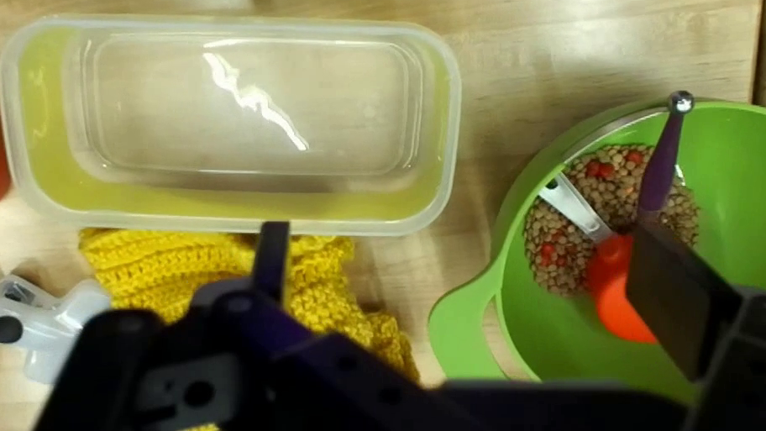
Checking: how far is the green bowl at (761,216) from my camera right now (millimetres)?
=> 370 mm.
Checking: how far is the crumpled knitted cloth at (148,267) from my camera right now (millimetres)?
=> 397 mm.
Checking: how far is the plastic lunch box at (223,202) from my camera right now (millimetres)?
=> 381 mm.
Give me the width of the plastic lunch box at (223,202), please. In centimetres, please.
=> 12.8 cm.
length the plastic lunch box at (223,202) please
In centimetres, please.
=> 24.4 cm.
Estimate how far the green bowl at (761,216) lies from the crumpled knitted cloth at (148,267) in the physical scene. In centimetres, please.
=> 37.9 cm.
